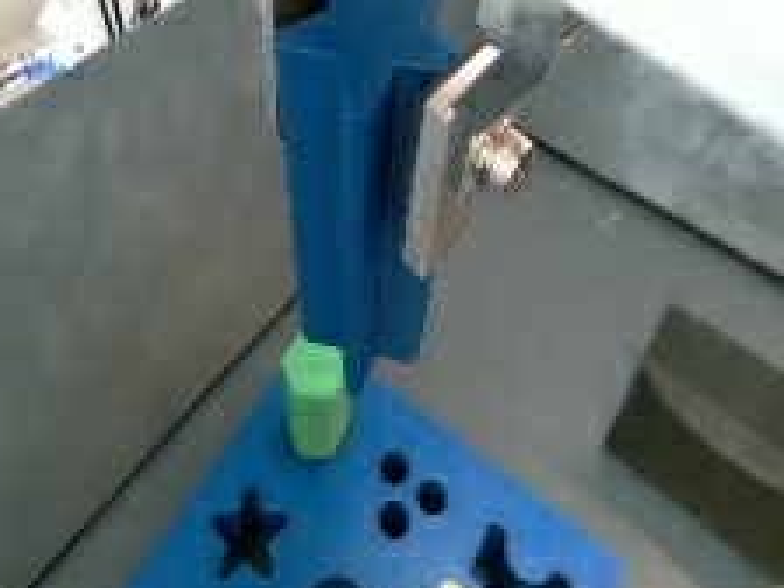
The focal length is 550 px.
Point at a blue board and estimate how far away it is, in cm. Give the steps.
Pixel: (271, 544)
Opposite edges: (155, 553), (607, 553)
Apparent span = 607 - 155 = 452 px
Actual span: about 26.4 cm
Distance = focal length * actual span / apparent span = 550 * 26.4 / 452 = 32.1 cm
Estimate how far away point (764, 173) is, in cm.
49.6
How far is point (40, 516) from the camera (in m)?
0.359
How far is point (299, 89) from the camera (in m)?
0.133
